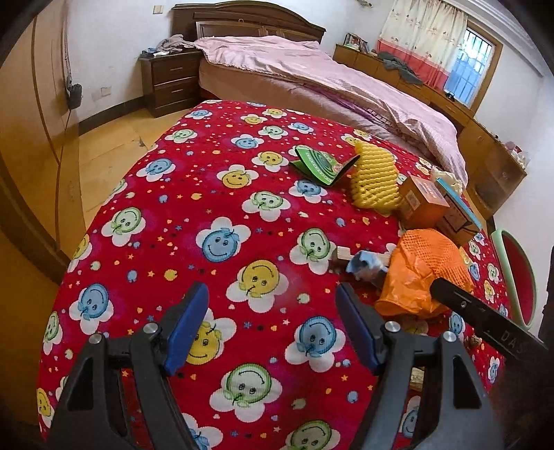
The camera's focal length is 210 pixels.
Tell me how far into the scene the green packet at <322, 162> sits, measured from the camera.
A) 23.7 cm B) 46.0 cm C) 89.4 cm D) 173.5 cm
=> A
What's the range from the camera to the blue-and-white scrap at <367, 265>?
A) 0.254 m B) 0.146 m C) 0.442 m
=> B
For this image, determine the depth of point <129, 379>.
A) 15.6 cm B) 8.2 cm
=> B
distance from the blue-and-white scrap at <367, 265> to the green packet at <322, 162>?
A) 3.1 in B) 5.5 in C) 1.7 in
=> B
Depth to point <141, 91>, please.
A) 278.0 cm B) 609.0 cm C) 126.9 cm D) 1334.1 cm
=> C
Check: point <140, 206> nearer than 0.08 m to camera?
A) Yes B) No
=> B
